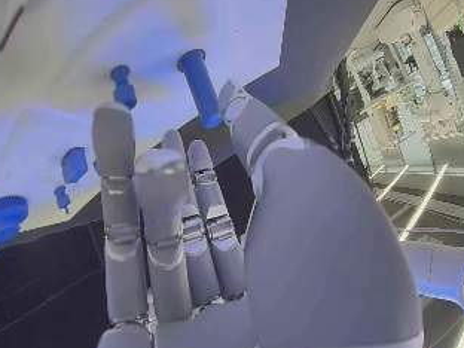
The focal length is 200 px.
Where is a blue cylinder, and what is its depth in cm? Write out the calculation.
Position in the image: (192, 64)
Edges: (189, 51), (210, 127)
Span in the image = √((210 − 189)² + (127 − 51)²) = 79 px
Real span ≈ 4.8 cm
Distance from the camera = focal length × real span ÷ span in the image = 200 × 4.8 ÷ 79 = 12.2 cm
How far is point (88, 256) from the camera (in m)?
0.70
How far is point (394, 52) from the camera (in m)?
2.52
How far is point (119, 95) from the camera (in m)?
0.09
